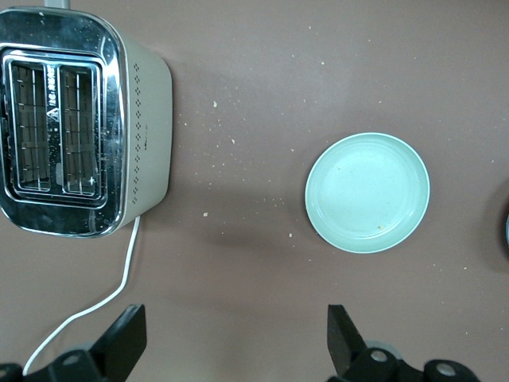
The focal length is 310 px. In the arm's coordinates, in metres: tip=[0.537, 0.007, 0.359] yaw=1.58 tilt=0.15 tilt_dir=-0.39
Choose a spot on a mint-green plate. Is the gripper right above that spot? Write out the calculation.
Mint-green plate: at (368, 185)
Going straight down, the gripper lands at: (263, 182)
Error right in the picture ≈ 0.173 m
Error up in the picture ≈ -0.005 m
Picture right, in the arm's axes = (cos(yaw), sin(yaw)) = (cos(1.58), sin(1.58)) = (-0.009, 1.000)
Picture up, in the arm's axes = (-sin(yaw), cos(yaw)) = (-1.000, -0.009)
Move = error right · picture right + error up · picture up = 0.173 · (-0.009, 1.000) + (-0.005) · (-1.000, -0.009) = (0.003, 0.173) m
Goal = tip + move = (0.537, 0.007) + (0.003, 0.173) = (0.540, 0.180) m
Distance to move = √(0.003² + 0.173²) = 0.173 m
Lined up (within 0.02 m)? 0.173 ≥ 0.02, so no
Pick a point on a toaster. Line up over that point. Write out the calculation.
Toaster: at (85, 122)
Going straight down, the gripper lands at: (263, 182)
Error right in the picture ≈ -0.214 m
Error up in the picture ≈ 0.103 m
Picture right, in the arm's axes = (cos(yaw), sin(yaw)) = (cos(1.58), sin(1.58)) = (-0.009, 1.000)
Picture up, in the arm's axes = (-sin(yaw), cos(yaw)) = (-1.000, -0.009)
Move = error right · picture right + error up · picture up = -0.214 · (-0.009, 1.000) + 0.103 · (-1.000, -0.009) = (-0.101, -0.215) m
Goal = tip + move = (0.537, 0.007) + (-0.101, -0.215) = (0.436, -0.208) m
Distance to move = √((-0.101)² + (-0.215)²) = 0.238 m
Lined up before the move (within 0.02 m)? 0.238 ≥ 0.02, so no
